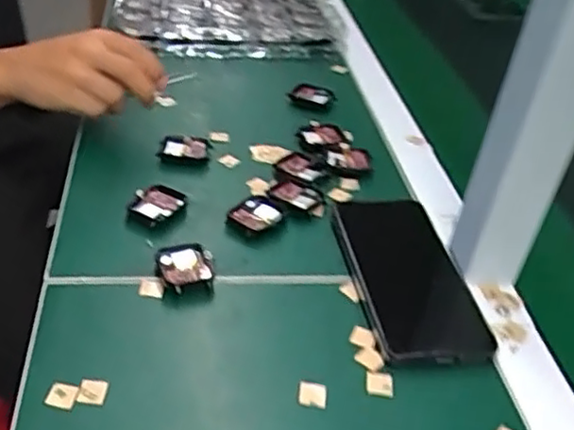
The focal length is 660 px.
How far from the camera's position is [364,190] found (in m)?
0.582

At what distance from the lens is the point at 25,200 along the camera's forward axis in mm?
856

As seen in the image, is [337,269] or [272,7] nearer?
[337,269]

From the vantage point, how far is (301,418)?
1.297 feet

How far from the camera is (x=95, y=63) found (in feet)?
1.890

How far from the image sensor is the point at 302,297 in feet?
1.567

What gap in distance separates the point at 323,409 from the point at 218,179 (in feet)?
0.828

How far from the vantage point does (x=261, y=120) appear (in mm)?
683

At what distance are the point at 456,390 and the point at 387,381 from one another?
0.044 meters

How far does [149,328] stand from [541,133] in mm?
282

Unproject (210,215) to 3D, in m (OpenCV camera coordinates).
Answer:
(-0.063, 0.000, 0.537)

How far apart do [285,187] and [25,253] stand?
439mm

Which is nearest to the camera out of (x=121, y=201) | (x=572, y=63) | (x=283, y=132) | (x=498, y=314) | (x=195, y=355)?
(x=572, y=63)

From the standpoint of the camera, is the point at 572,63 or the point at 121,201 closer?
the point at 572,63

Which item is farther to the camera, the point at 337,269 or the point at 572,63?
the point at 337,269

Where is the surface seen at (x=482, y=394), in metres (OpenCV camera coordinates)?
(0.122, 0.112, 0.418)

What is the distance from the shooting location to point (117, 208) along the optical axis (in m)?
0.537

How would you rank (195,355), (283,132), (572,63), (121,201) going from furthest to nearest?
1. (283,132)
2. (121,201)
3. (195,355)
4. (572,63)

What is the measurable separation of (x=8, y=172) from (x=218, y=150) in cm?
37.8

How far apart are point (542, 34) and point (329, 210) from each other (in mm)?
224

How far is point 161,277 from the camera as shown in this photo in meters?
0.462

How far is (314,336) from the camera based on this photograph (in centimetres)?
44.3

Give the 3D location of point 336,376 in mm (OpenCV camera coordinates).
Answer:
(31, 101, 416)
